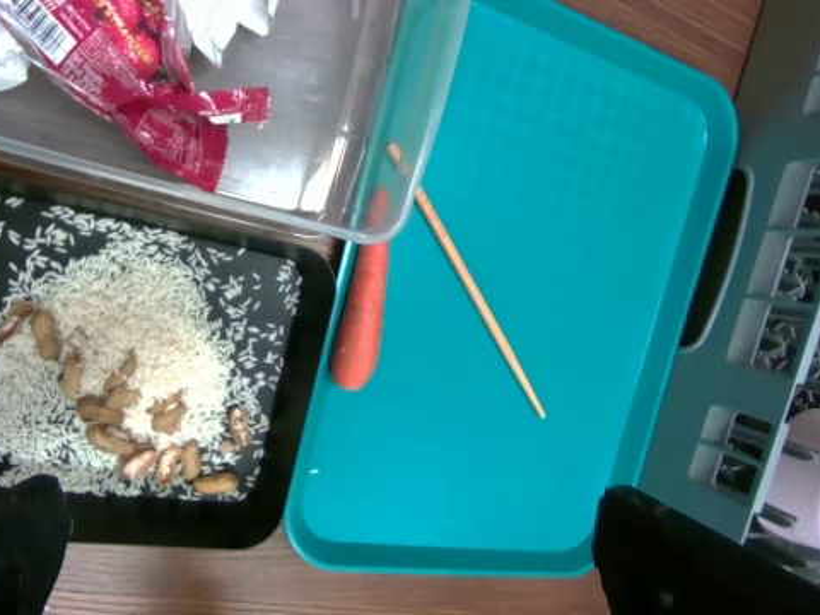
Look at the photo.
> If the chopstick at (393, 147) were pulled directly toward the red wrapper at (105, 43), would it move to the right or left in the image?
A. left
B. right
A
> After a 180-degree roll of the camera about its lens axis, is the red wrapper at (105, 43) pictured to the left or right of the carrot at (356, 356)?
A. left
B. right
B
> Turn the image a quarter turn counterclockwise. Which of the chopstick at (393, 147) or the red wrapper at (105, 43) would then be further left?
A. the chopstick
B. the red wrapper
B
